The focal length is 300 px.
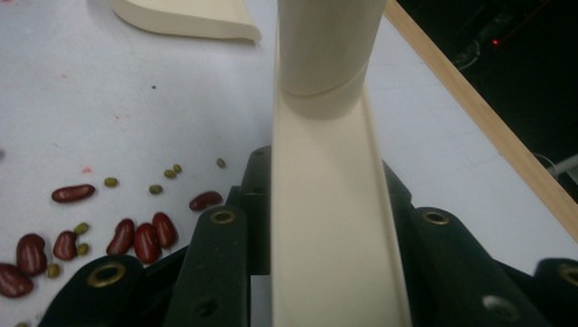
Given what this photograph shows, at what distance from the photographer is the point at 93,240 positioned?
0.12 meters

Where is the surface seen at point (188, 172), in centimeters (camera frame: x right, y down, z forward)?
(-5.1, 0.4, 15.2)

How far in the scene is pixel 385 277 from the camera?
6.7 centimetres

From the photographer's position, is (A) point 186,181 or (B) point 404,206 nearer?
(B) point 404,206

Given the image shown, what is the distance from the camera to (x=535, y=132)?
132.8 cm

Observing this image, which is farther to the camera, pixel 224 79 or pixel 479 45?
pixel 479 45

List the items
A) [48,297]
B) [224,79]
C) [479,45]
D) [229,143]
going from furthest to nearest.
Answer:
1. [479,45]
2. [224,79]
3. [229,143]
4. [48,297]

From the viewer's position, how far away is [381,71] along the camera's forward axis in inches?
10.73

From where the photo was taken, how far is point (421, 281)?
2.52 inches

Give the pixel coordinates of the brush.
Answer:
(326, 61)

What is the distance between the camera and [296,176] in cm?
8.5

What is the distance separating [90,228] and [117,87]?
0.08 m

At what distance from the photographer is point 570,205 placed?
0.29 meters

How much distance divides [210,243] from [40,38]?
0.18 m

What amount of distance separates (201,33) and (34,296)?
171mm

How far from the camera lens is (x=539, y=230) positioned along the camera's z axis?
0.23m

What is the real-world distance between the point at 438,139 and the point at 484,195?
0.182 feet

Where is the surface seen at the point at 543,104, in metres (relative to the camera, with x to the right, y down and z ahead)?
(1.142, -0.269, 1.312)
